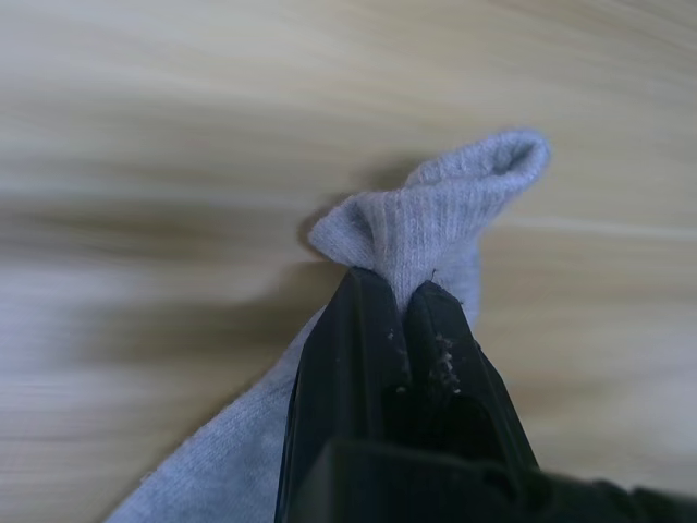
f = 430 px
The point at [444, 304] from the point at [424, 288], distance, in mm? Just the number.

5

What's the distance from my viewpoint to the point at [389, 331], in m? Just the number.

0.070

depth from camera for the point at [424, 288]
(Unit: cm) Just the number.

7.9

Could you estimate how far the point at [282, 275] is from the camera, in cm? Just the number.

12.4

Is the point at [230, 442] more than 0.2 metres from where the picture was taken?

Nope

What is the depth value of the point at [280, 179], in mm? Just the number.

126

